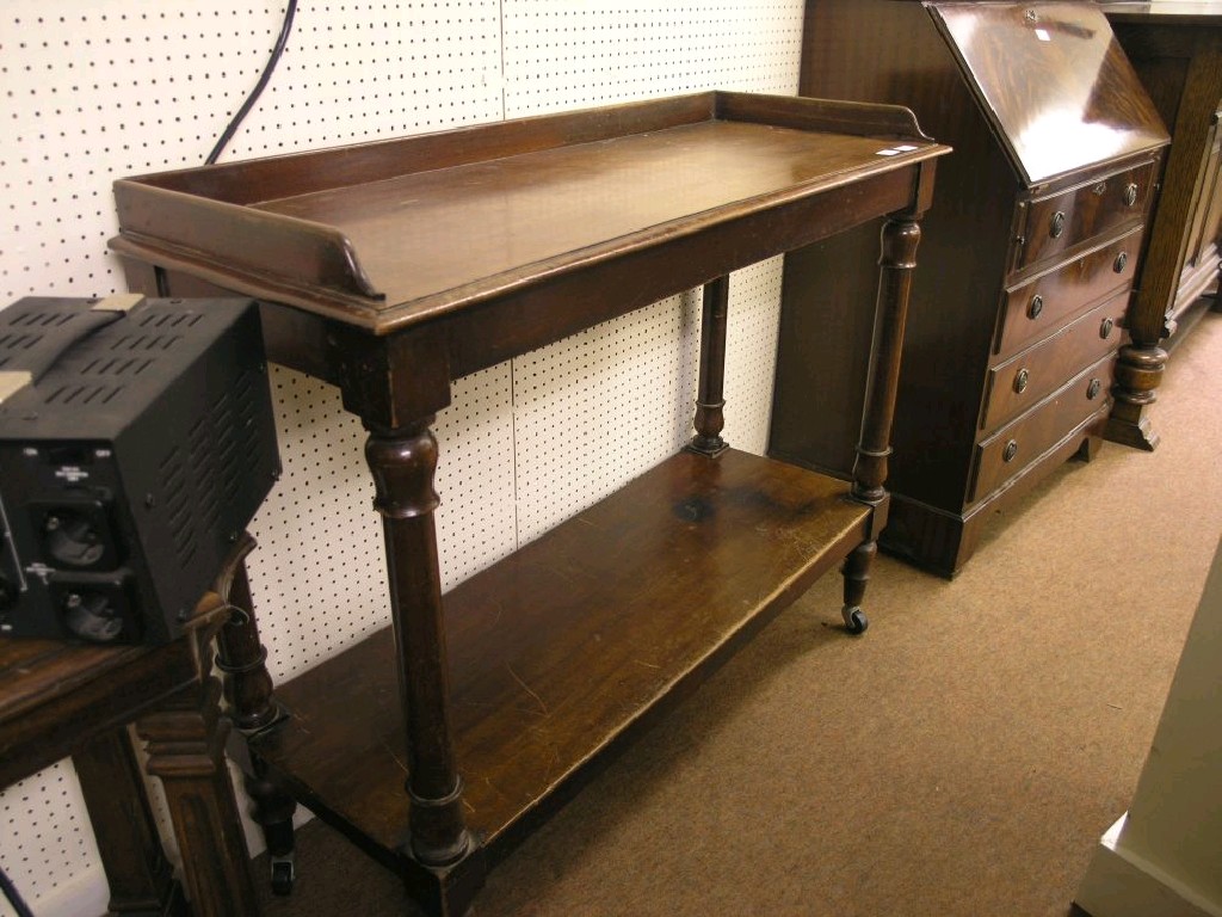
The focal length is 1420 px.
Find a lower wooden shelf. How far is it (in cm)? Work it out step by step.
Pixel: (567, 641)
Opposite edges: (298, 798), (846, 485)
Size in pixels = sqrt((846 - 298)^2 + (798 - 485)^2) = 631 px
True size: about 89.5 cm
Depth = focal length * true size / size in pixels = 1420 * 89.5 / 631 = 201.4 cm
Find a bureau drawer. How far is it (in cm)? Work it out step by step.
Pixel: (1040, 428)
Opposite edges: (968, 488), (1115, 363)
Size in pixels = sqrt((1115 - 968)^2 + (488 - 363)^2) = 193 px
True size: about 36.1 cm
Depth = focal length * true size / size in pixels = 1420 * 36.1 / 193 = 265.6 cm
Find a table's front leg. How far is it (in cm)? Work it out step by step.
Pixel: (878, 400)
Opposite edges: (853, 631), (905, 216)
Size in pixels = sqrt((905 - 853)^2 + (631 - 216)^2) = 418 px
True size: about 66.2 cm
Depth = focal length * true size / size in pixels = 1420 * 66.2 / 418 = 224.9 cm
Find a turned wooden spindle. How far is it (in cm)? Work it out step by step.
Pixel: (420, 638)
Opposite edges: (399, 428), (443, 865)
Size in pixels = sqrt((443 - 399)^2 + (865 - 428)^2) = 439 px
True size: about 48.0 cm
Depth = focal length * true size / size in pixels = 1420 * 48.0 / 439 = 155.3 cm
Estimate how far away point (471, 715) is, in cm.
188.1
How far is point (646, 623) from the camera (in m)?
2.043
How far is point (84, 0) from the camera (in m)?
1.574
